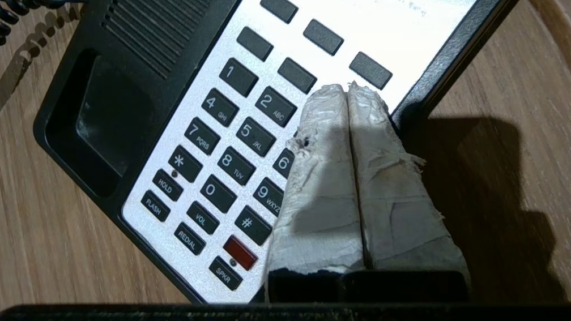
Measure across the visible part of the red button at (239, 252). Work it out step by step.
True span ~ 1.5 cm
Edge pixels: (227, 241), (252, 264)
Span in pixels = sqrt((252 - 227)**2 + (264 - 241)**2) = 34 px
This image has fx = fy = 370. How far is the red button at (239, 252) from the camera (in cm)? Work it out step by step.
Distance = focal length * true span / span in pixels = 370 * 1.5 / 34 = 16.3 cm
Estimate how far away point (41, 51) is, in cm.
22.1
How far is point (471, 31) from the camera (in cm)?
12.6
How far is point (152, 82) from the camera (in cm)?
16.7
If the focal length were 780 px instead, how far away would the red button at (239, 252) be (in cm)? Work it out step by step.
Distance = focal length * true span / span in pixels = 780 * 1.5 / 34 = 34.4 cm
